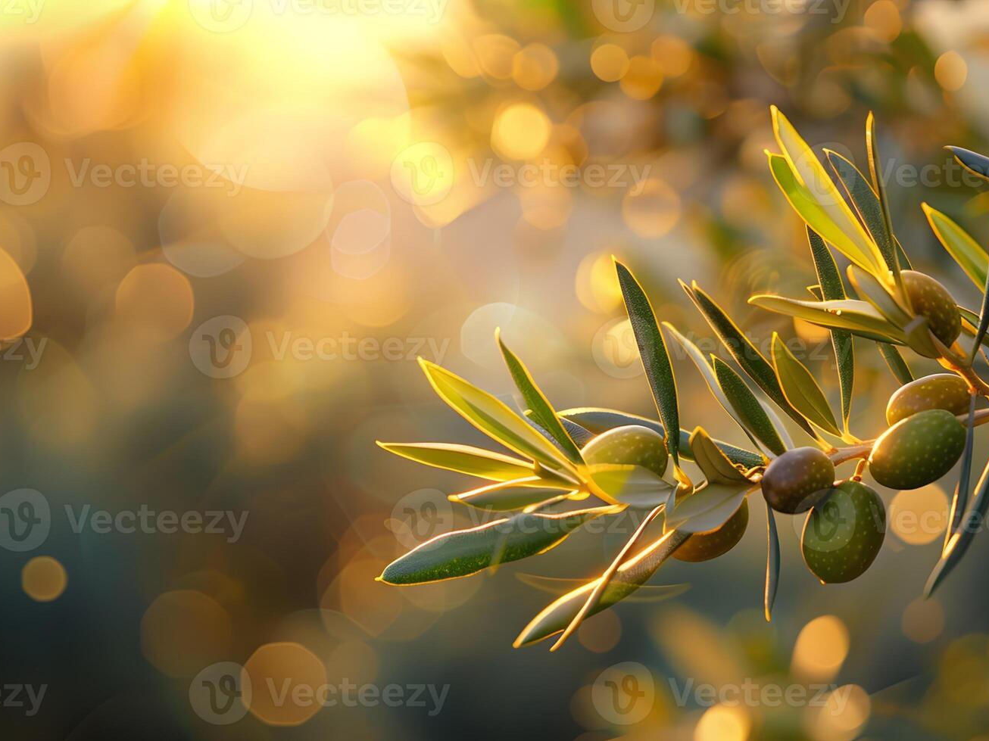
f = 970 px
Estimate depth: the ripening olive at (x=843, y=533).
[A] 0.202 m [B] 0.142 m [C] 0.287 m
A
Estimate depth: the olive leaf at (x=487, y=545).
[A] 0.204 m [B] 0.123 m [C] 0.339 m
A
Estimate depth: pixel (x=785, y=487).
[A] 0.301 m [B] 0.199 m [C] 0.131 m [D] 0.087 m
B
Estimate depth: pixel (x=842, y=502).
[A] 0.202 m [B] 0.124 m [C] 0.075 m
A
